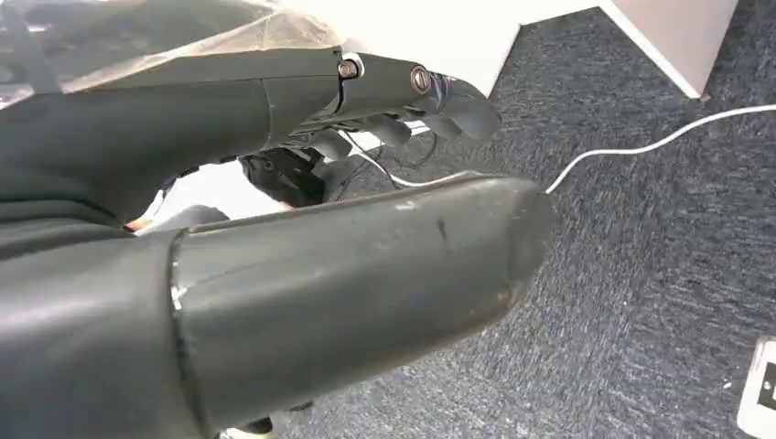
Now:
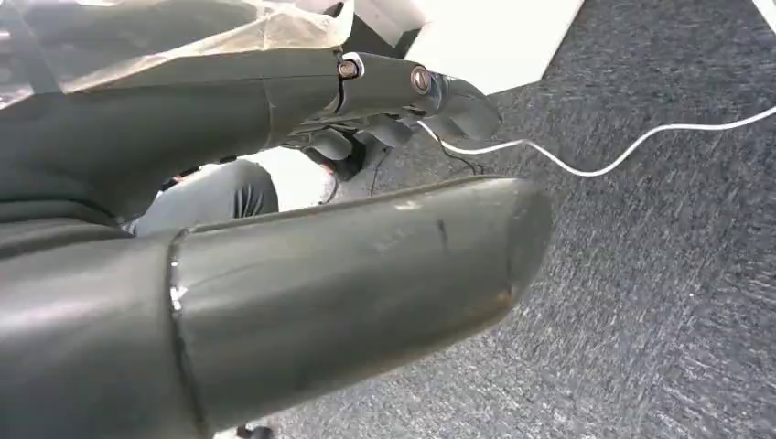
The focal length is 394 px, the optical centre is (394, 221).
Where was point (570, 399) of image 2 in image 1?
[530, 411]
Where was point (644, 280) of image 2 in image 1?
[585, 293]
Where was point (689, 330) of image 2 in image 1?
[626, 336]
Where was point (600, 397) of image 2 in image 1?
[556, 406]
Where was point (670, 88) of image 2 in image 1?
[592, 117]
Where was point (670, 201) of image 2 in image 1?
[600, 219]
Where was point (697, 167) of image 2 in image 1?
[620, 187]
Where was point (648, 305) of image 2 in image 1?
[590, 316]
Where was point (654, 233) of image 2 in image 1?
[590, 249]
